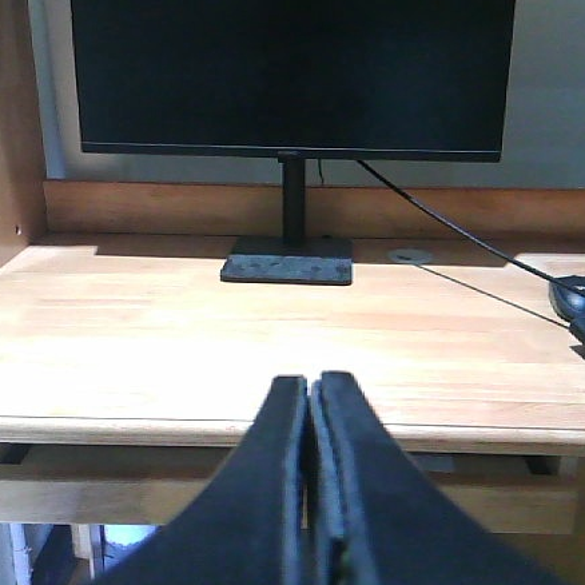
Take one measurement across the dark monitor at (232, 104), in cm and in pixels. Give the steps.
Actual size ≈ 52.9 cm
Edges: (79, 104), (505, 104)
Size in the image = 505 − 79 = 426 px
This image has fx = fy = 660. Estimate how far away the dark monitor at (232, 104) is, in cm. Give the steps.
Distance from the camera = focal length × actual size / size in the image = 660 × 52.9 / 426 = 82.0 cm
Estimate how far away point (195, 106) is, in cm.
83.0
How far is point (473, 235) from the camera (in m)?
1.039
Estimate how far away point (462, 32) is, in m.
0.791
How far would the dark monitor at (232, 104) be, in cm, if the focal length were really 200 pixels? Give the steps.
Distance from the camera = focal length × actual size / size in the image = 200 × 52.9 / 426 = 24.8 cm
